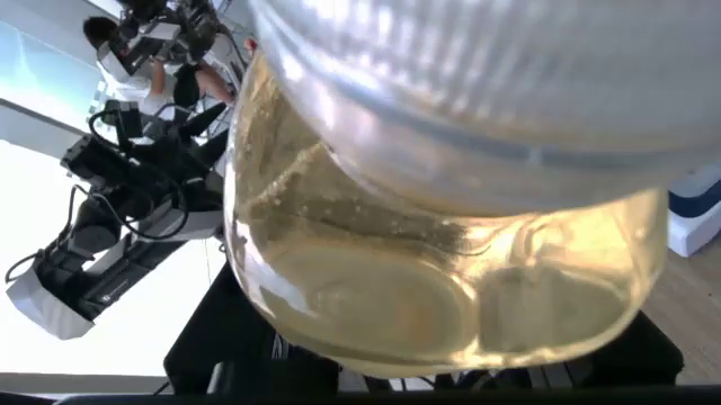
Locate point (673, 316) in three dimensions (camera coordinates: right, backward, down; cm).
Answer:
(26.0, -30.4, 9.6)

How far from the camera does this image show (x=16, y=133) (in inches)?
78.96

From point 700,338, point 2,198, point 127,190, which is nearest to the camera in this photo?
point 700,338

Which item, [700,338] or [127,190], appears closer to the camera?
[700,338]

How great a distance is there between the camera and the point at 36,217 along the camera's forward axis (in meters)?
1.834

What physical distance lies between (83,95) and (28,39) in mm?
548

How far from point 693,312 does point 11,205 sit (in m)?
2.488

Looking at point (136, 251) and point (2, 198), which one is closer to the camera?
point (136, 251)

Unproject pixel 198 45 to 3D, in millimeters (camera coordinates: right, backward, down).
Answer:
(-659, -1489, -635)

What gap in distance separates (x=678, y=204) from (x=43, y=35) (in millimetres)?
3458

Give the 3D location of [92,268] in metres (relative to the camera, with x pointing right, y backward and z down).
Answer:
(-0.368, -0.501, 0.093)

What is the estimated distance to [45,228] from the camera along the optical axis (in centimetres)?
182.3

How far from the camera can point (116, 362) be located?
134.6cm

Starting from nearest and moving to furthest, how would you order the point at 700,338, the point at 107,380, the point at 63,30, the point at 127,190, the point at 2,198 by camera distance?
the point at 700,338 < the point at 127,190 < the point at 107,380 < the point at 2,198 < the point at 63,30

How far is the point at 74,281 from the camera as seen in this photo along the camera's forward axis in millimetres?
498

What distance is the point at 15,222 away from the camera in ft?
5.729

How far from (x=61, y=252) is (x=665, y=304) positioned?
0.677m

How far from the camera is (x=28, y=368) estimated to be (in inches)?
47.50

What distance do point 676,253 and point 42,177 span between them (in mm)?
2627

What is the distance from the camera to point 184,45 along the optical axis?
1430 millimetres

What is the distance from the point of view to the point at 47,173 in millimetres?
2031

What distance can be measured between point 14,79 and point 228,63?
1.539m

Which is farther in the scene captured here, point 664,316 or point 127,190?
point 127,190
